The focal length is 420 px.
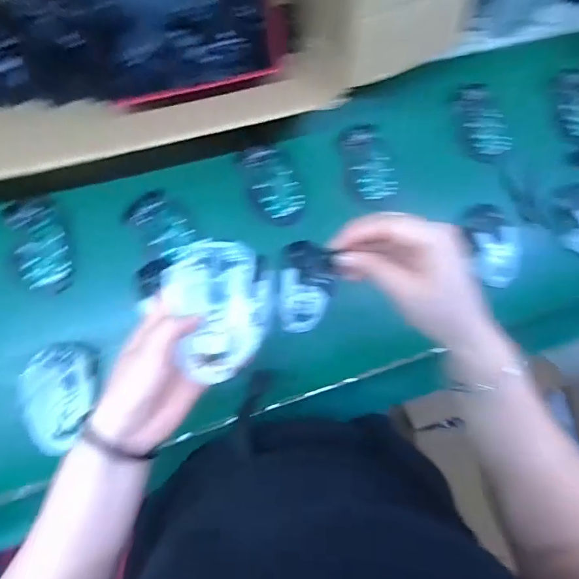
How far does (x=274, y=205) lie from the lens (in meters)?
0.552

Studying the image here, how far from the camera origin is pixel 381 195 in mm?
584

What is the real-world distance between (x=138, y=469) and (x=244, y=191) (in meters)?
0.361

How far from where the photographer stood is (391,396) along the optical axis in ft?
1.830

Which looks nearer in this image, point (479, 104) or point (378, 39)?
point (378, 39)

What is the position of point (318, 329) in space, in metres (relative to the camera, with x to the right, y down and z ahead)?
(0.042, 0.057, 0.603)

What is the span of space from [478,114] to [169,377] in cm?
57.1

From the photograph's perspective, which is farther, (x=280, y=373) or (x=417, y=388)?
(x=280, y=373)

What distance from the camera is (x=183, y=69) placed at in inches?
19.73

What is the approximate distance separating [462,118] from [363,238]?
0.421m

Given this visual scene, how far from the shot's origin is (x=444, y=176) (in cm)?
59.7

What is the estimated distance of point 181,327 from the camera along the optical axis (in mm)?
333

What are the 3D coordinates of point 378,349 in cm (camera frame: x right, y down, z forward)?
(12.4, 8.3, 58.9)

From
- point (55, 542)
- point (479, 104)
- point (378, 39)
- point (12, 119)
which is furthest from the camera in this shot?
point (479, 104)

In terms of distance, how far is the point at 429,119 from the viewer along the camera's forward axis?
0.605 m

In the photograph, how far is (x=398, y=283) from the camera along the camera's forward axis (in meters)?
0.321

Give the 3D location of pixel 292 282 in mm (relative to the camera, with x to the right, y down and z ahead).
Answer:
(4, -9, 534)

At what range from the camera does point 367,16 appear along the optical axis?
544mm

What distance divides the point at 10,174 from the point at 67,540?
34.3cm

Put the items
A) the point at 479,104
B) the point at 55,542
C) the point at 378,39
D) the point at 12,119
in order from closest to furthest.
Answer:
the point at 55,542 → the point at 12,119 → the point at 378,39 → the point at 479,104

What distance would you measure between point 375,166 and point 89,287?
41.0cm

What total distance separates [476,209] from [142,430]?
53.0cm

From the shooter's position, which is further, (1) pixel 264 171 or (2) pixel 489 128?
(2) pixel 489 128
